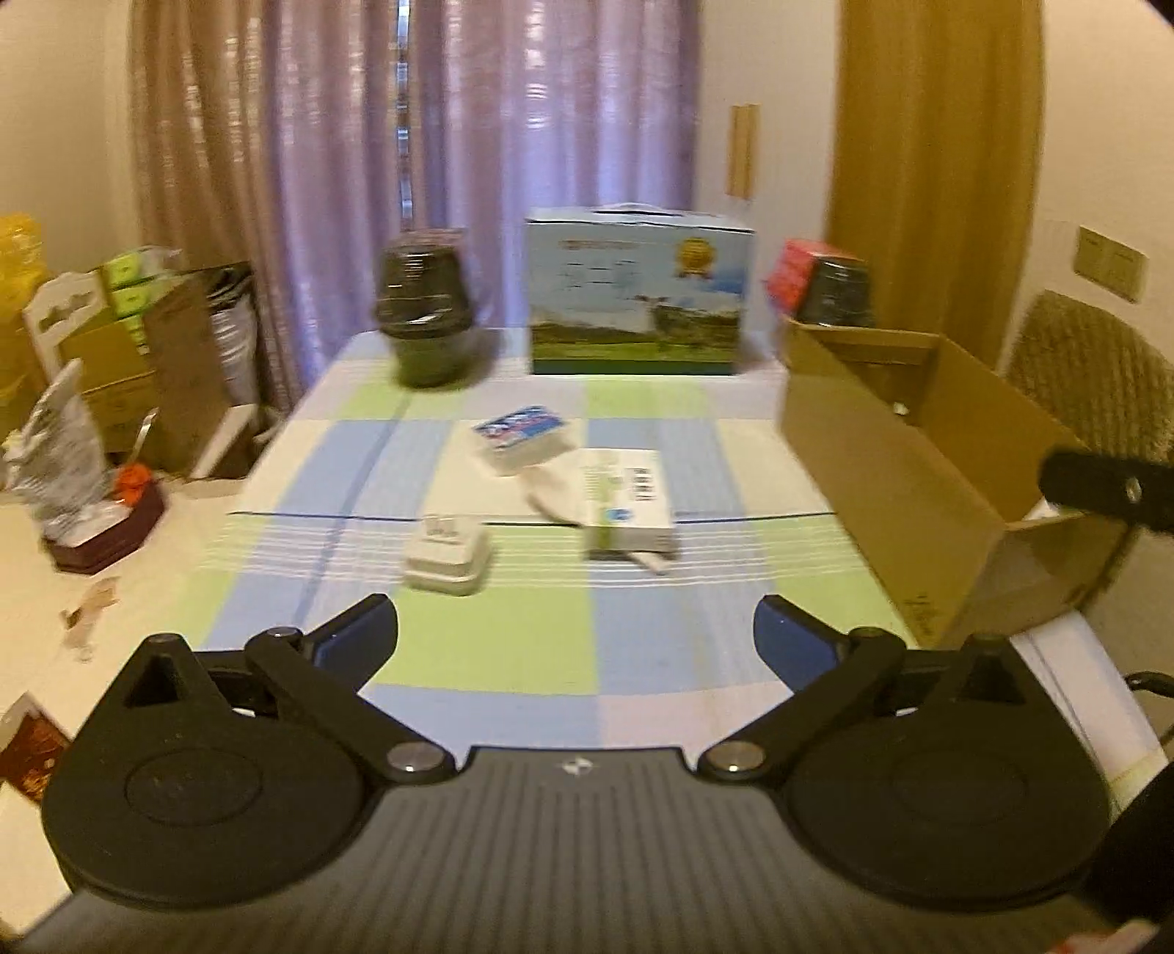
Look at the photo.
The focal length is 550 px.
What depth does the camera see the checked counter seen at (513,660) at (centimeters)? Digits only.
35.0
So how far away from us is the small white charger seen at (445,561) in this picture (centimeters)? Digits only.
39.3
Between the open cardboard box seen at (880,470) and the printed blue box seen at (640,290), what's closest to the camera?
open cardboard box
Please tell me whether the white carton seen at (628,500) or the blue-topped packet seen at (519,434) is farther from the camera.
blue-topped packet
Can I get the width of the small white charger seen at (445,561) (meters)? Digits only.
0.067
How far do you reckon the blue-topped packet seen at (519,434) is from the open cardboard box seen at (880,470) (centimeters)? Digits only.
33.4
